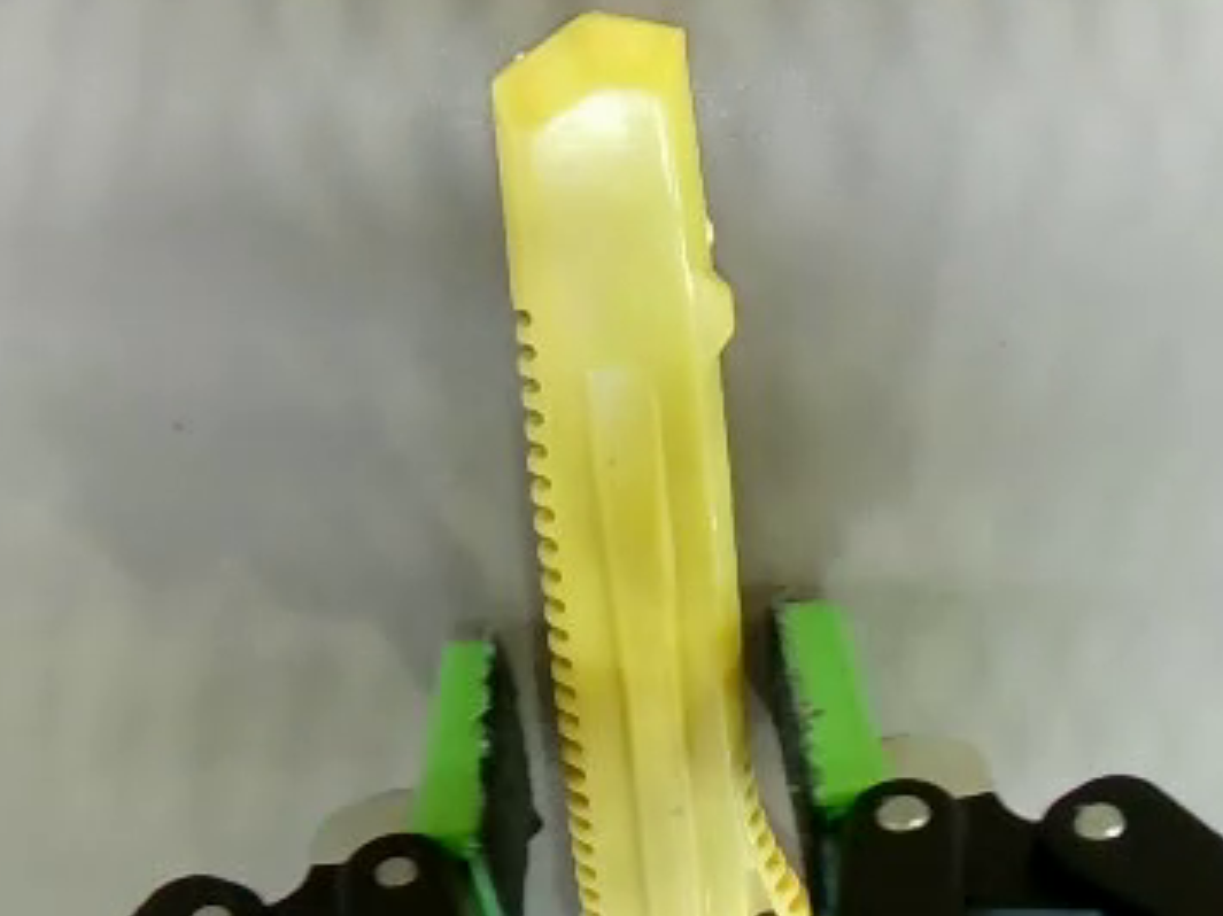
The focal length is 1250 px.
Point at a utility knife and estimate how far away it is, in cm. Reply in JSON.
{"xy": [621, 352], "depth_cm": 13.5}
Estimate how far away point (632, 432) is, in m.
0.134
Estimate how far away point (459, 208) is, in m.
0.144
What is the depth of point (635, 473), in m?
0.134
